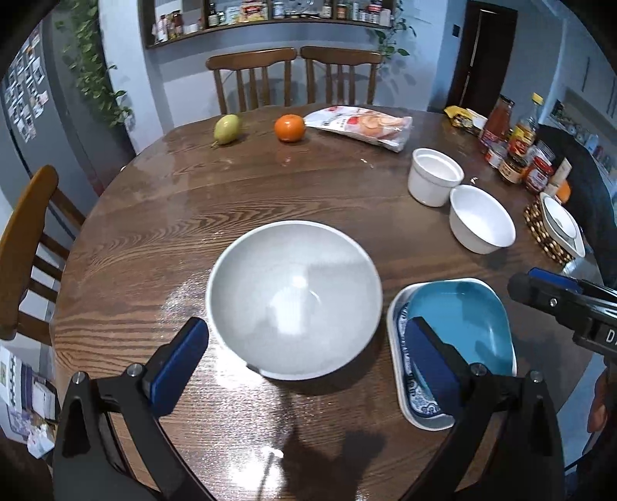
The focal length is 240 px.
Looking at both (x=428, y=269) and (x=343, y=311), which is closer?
(x=343, y=311)

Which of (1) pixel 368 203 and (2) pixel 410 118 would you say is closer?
(1) pixel 368 203

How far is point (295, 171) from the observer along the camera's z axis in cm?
36.8

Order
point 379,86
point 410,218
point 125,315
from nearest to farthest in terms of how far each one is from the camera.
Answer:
point 125,315, point 410,218, point 379,86

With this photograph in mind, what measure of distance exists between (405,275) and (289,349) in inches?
6.01

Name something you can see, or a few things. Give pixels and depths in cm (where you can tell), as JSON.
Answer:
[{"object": "grey bowl", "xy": [294, 304], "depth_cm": 23.4}, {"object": "stocked wall shelf", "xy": [269, 15]}]

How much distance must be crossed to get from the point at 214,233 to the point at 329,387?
228 mm

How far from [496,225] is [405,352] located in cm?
26.1

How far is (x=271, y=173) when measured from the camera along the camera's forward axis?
36.5 centimetres

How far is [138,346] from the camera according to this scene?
19.5cm

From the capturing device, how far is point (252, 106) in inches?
40.87

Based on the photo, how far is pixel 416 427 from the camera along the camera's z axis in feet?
0.519

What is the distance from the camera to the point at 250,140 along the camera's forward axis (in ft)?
1.433

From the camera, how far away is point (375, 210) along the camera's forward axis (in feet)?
1.047

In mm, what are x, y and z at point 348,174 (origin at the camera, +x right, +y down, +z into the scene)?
(63, -126, 366)

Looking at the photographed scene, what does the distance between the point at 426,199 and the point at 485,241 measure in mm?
116

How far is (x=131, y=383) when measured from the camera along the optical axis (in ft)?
0.180

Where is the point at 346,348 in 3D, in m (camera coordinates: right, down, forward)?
(0.029, 0.076, 0.175)
